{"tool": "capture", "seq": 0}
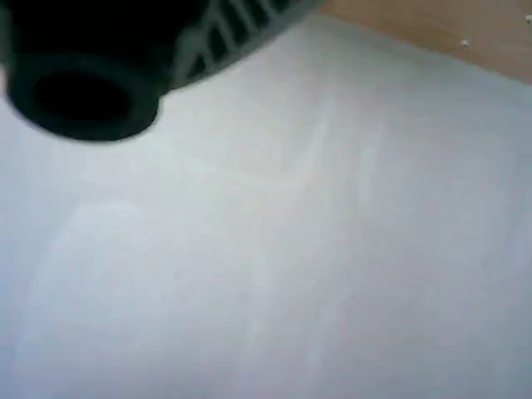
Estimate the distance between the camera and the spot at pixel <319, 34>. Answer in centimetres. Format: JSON {"answer_cm": 21}
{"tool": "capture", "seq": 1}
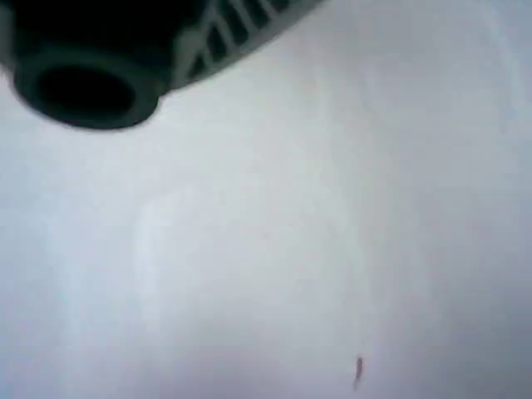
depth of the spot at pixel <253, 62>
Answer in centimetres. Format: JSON {"answer_cm": 18}
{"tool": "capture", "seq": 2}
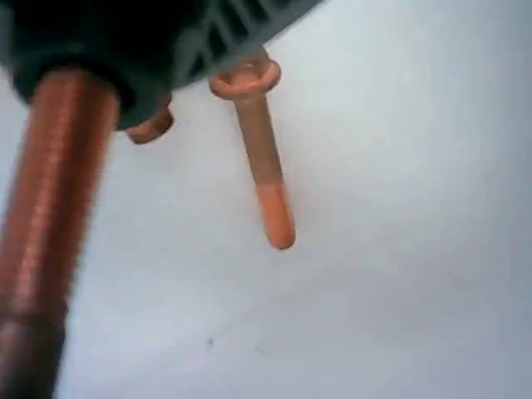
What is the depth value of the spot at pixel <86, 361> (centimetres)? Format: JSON {"answer_cm": 21}
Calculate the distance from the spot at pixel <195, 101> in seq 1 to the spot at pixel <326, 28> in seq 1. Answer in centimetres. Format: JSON {"answer_cm": 7}
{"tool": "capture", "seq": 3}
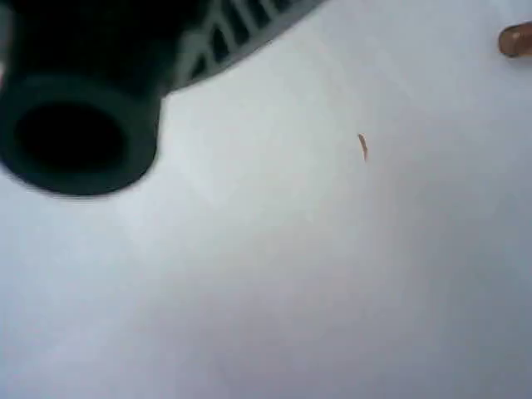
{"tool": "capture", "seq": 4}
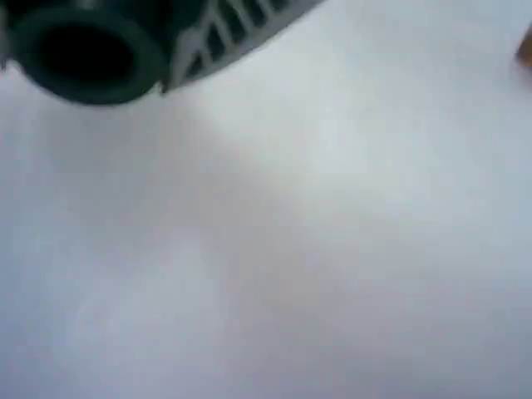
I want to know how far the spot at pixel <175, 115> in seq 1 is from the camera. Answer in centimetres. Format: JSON {"answer_cm": 20}
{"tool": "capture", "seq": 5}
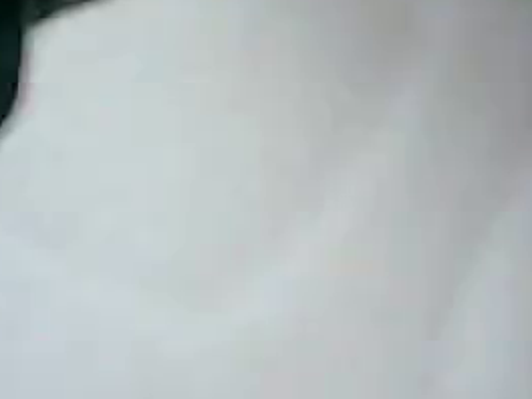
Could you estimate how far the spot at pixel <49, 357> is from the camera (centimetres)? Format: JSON {"answer_cm": 21}
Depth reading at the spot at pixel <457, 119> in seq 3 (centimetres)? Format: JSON {"answer_cm": 18}
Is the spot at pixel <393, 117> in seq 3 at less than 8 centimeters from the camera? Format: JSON {"answer": false}
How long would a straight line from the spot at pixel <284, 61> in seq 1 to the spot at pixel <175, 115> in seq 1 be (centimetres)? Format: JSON {"answer_cm": 6}
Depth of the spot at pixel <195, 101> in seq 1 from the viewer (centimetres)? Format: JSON {"answer_cm": 19}
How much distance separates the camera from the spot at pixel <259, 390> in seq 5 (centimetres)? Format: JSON {"answer_cm": 21}
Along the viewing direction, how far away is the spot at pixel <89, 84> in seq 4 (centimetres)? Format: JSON {"answer_cm": 8}
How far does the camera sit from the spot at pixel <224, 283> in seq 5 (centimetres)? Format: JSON {"answer_cm": 21}
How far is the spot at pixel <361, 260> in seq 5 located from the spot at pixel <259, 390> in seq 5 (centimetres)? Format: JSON {"answer_cm": 4}
